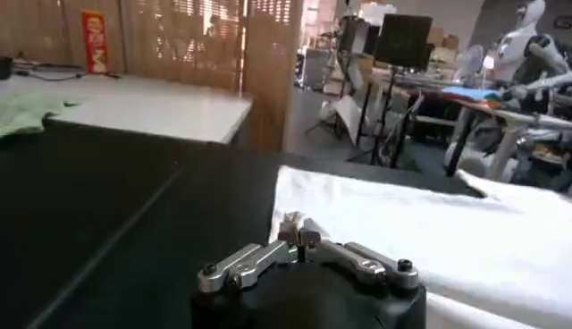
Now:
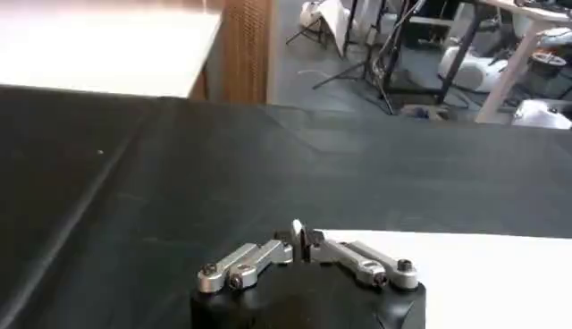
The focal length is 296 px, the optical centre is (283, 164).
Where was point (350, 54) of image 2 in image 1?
[362, 144]
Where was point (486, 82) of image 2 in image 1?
[488, 174]
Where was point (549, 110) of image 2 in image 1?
hidden
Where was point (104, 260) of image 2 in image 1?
[178, 202]
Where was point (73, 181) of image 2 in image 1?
[161, 172]
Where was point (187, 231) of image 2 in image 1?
[221, 197]
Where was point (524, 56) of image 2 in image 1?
[507, 150]
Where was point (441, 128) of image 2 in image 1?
[390, 172]
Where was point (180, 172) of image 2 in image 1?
[219, 175]
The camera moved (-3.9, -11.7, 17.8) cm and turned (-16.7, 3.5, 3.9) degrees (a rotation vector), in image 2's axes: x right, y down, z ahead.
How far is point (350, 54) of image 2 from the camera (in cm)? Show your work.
In image 1: (362, 144)
Lens distortion: small
With the camera's turn undone = (362, 144) rotated by (16.7, -3.5, -3.9) degrees = (343, 49)
Parallax in x = 343 - 350 = -7 px, too small to triangulate
Depth by eye ~ 302.2 cm
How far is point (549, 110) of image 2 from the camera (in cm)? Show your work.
In image 1: hidden, so can't triangulate
Depth by eye ~ 174.1 cm
